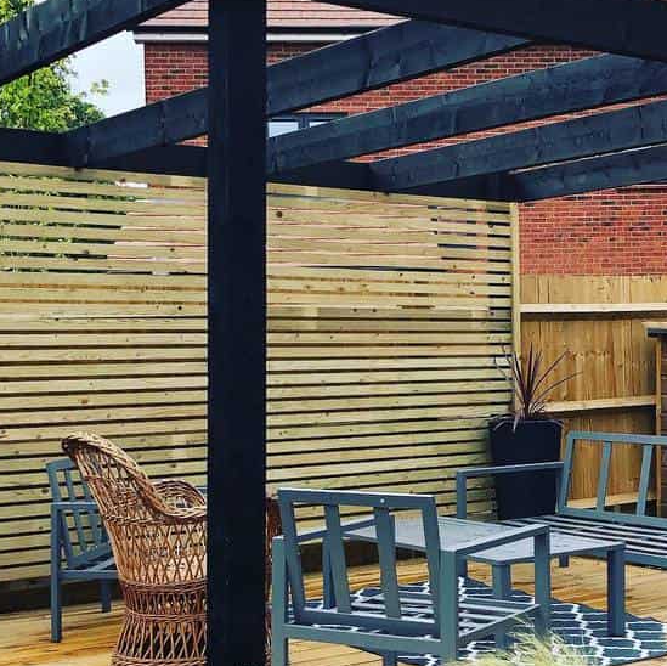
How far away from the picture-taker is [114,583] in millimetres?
6947

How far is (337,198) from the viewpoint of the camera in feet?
24.8

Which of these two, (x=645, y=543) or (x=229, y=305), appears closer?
(x=229, y=305)

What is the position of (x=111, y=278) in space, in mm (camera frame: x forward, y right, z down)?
(6777, -1109, -269)

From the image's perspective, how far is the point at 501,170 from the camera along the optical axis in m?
6.90

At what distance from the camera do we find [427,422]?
7.81 metres

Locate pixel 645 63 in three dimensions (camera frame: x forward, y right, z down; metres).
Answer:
(5.05, 1.20, -1.03)

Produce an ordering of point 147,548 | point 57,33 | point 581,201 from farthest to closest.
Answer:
point 581,201
point 147,548
point 57,33

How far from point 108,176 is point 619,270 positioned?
9155 mm

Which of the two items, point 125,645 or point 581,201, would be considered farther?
point 581,201

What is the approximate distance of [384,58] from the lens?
468 cm

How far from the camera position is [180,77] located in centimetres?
1476

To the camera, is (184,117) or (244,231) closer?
(244,231)

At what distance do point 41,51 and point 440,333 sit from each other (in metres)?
4.27

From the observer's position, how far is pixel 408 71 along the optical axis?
15.0 feet

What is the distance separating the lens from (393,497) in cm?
419

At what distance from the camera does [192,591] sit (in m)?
4.97

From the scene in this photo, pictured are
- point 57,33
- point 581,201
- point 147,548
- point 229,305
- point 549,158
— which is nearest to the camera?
point 229,305

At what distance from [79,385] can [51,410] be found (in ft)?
0.61

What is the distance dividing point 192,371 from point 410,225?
166 centimetres

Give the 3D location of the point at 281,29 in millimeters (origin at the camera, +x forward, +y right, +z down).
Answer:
(14358, -547, -3226)

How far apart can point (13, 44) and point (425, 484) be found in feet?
14.1

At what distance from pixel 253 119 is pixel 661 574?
478 centimetres
